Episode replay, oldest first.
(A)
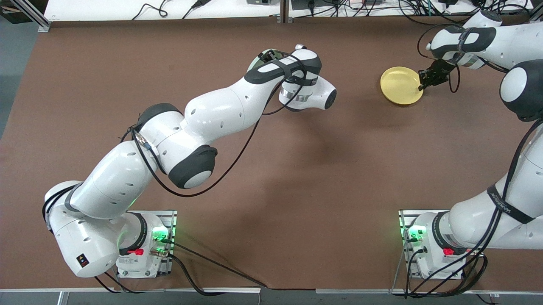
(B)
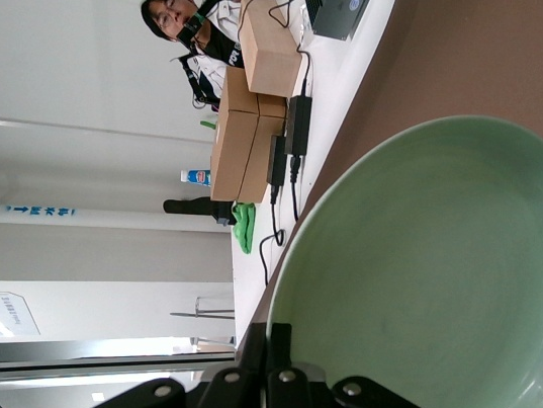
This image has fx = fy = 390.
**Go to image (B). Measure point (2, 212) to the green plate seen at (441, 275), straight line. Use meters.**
2.59 m

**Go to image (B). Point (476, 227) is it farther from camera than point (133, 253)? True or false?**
False

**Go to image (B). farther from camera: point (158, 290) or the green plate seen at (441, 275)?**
Point (158, 290)

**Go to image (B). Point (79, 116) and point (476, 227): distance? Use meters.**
2.40 m

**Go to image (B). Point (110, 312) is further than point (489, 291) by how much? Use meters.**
2.20 m

